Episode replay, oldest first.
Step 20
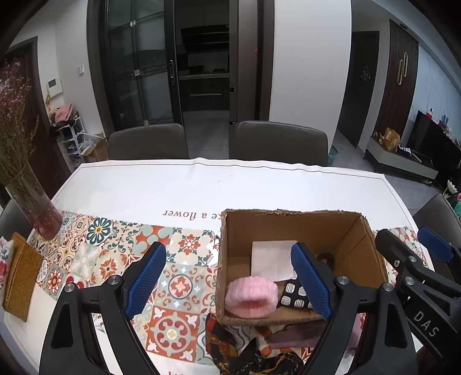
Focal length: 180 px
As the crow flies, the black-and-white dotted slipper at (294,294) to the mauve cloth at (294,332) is 7.3cm.
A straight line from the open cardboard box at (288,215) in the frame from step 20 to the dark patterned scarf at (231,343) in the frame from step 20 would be 22.6cm long.
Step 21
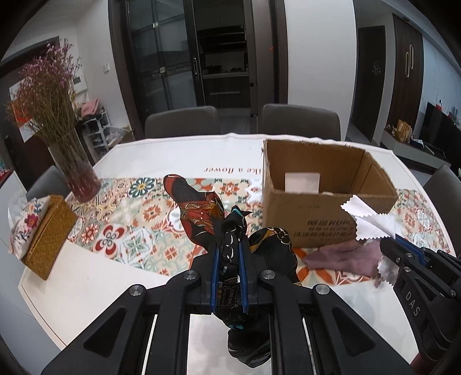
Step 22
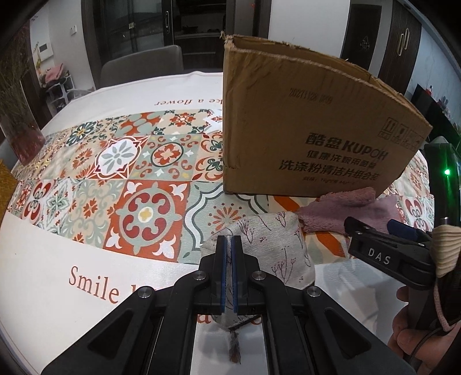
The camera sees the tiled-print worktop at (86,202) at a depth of 19.2cm.
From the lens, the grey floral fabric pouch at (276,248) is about 13.3cm away.
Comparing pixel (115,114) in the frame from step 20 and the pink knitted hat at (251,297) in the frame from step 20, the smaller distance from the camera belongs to the pink knitted hat at (251,297) in the frame from step 20.
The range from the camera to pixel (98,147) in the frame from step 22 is 26.1cm.
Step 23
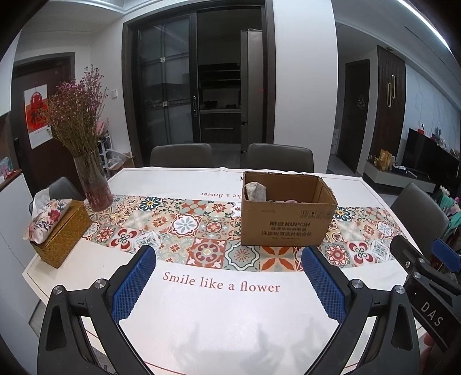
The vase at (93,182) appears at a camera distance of 56.0cm.
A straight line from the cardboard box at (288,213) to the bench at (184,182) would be 54.5cm long.
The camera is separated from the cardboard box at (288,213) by 39.2cm.
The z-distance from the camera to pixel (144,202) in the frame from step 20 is 47.4cm.
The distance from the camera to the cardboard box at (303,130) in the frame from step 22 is 12.3cm.
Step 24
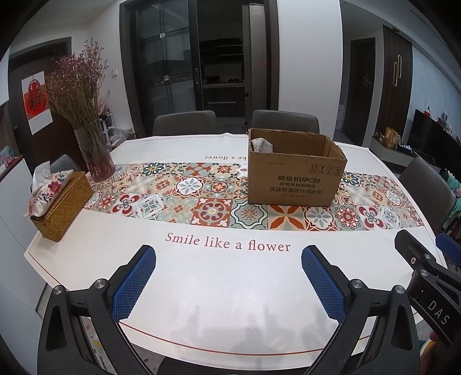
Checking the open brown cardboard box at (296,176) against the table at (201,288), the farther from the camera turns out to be the open brown cardboard box.
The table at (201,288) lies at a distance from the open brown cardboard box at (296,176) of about 31.2cm.
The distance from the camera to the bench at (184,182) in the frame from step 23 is 80.3cm.
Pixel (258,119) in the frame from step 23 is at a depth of 165.9cm.
